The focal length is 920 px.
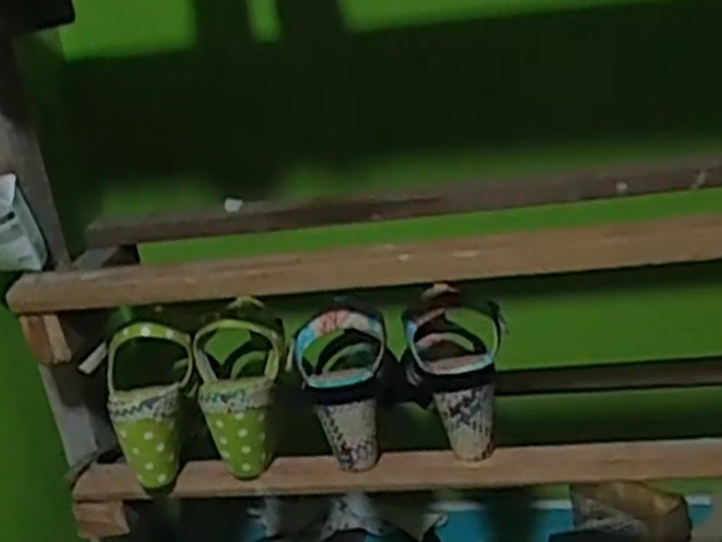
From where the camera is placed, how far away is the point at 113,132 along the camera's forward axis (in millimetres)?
1119

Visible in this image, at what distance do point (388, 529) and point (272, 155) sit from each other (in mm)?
498

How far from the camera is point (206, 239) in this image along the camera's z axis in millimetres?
925

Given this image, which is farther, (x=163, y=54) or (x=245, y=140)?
(x=245, y=140)

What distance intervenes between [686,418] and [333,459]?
414mm

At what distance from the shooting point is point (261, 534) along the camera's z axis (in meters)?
1.16

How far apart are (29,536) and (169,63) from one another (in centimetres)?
54.0

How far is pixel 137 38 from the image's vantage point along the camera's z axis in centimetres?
103.8

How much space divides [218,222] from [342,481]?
11.40 inches

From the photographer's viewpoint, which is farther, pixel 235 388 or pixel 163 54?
pixel 163 54

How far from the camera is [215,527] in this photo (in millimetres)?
1131

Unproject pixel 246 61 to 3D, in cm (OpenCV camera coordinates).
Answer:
(-13.2, -24.1, 105.5)

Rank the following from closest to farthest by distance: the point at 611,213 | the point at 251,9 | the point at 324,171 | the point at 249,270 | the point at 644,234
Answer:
the point at 644,234
the point at 249,270
the point at 611,213
the point at 251,9
the point at 324,171

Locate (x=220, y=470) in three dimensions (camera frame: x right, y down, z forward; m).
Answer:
(-0.126, 0.179, 0.825)

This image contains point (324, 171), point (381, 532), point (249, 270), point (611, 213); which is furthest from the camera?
point (324, 171)

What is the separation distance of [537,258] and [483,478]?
0.684 feet

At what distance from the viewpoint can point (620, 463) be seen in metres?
0.75

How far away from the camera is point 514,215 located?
86.3cm

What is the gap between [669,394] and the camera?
93.3cm

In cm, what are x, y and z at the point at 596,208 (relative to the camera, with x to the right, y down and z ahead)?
(22.0, -5.8, 85.5)

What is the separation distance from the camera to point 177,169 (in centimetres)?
116.3

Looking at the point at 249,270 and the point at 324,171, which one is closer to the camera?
the point at 249,270

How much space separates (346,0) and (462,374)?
469mm
